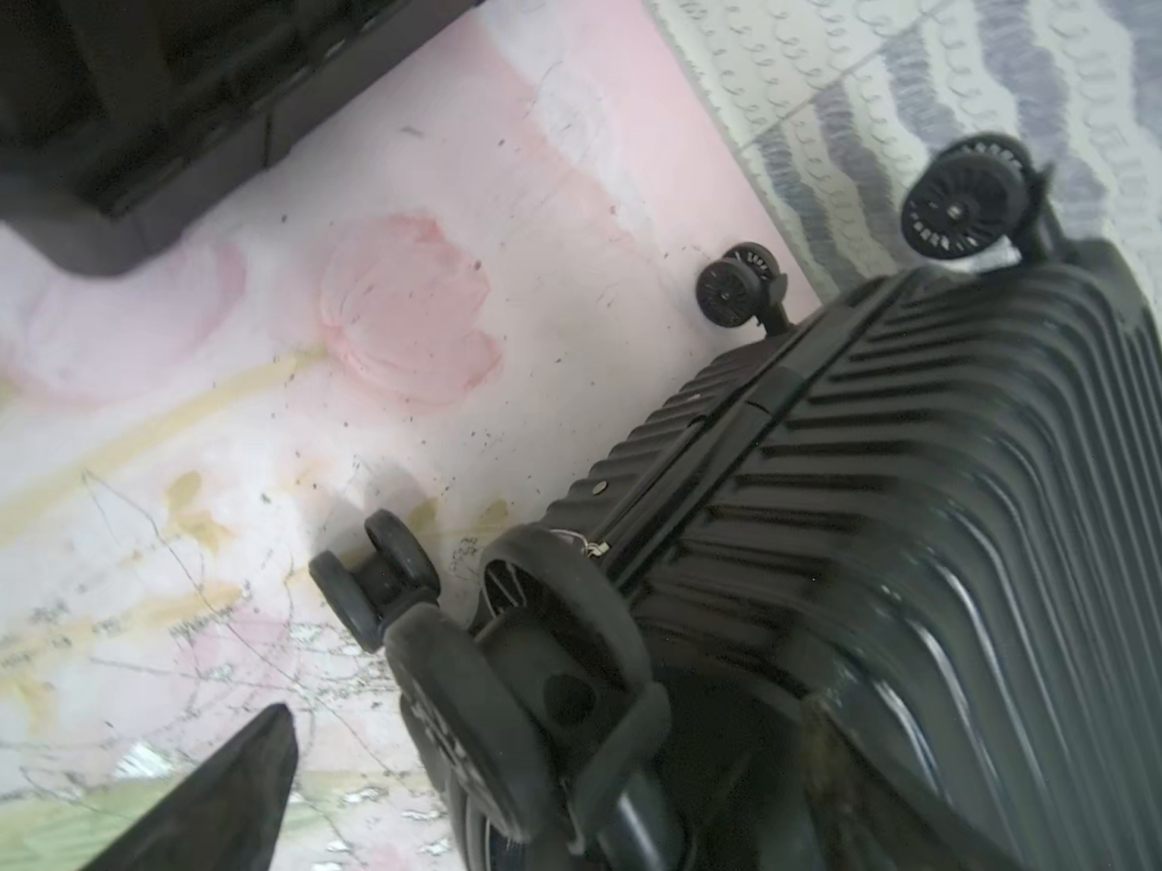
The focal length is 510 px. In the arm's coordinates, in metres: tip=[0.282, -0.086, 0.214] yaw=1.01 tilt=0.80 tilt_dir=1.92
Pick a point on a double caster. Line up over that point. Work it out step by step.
Double caster: pixel (523, 631)
Going straight down, the gripper lands at: (545, 729)
Offset right in the image ≈ 0.004 m
Offset up in the image ≈ 0.014 m
Image right, in the arm's axes = (cos(yaw), sin(yaw)) = (cos(1.01), sin(1.01)) = (0.532, 0.847)
Image up, in the arm's axes = (-sin(yaw), cos(yaw)) = (-0.847, 0.532)
Move = offset right × image right + offset up × image up = 0.004 × (0.532, 0.847) + 0.014 × (-0.847, 0.532) = (-0.010, 0.011) m
Target = tip + move = (0.282, -0.086) + (-0.010, 0.011) = (0.272, -0.075) m
Length of the move = √((-0.010)² + 0.011²) = 0.015 m
Already lined up (within 0.02 m)? 0.015 < 0.02, so yes
